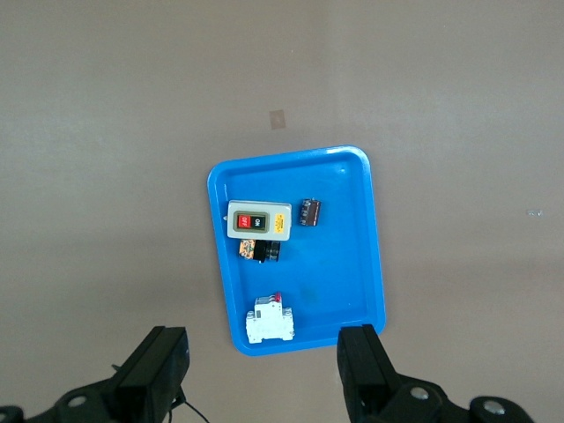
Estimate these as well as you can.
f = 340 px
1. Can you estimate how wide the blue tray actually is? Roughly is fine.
10 inches.
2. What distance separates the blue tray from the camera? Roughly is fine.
23 inches.
